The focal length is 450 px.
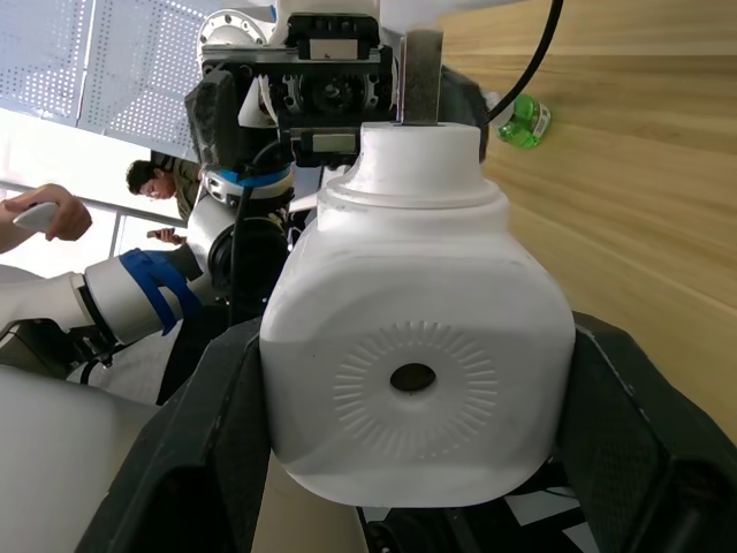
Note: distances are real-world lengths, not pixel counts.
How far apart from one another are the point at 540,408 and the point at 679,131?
306 millimetres

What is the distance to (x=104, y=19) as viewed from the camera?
112.2 centimetres

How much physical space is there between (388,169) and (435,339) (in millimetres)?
30

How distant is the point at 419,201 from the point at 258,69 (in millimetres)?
145

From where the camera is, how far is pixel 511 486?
0.292 ft

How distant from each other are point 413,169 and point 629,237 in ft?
0.989

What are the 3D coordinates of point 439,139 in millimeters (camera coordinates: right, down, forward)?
(11, -22, 73)

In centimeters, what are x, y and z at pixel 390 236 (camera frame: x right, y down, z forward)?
(0.4, -0.6, 7.5)

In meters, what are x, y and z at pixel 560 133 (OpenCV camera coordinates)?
(0.167, -0.125, 0.392)

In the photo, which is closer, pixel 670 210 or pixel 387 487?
pixel 387 487

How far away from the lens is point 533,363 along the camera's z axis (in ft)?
0.257

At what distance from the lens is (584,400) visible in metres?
0.078

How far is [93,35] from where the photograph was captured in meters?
1.126

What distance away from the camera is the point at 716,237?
26.7 cm

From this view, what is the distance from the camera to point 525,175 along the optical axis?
421mm

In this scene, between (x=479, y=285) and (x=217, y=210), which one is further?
(x=217, y=210)

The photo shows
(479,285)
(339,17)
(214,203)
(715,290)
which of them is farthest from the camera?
(214,203)

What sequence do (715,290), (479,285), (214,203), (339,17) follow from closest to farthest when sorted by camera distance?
(479,285), (339,17), (715,290), (214,203)

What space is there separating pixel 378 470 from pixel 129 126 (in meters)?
1.411

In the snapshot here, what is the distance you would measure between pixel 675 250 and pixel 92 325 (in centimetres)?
39.7

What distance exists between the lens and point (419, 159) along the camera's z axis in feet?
0.241

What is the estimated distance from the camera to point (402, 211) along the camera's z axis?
7.4 cm

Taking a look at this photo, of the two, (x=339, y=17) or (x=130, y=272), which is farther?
(x=130, y=272)
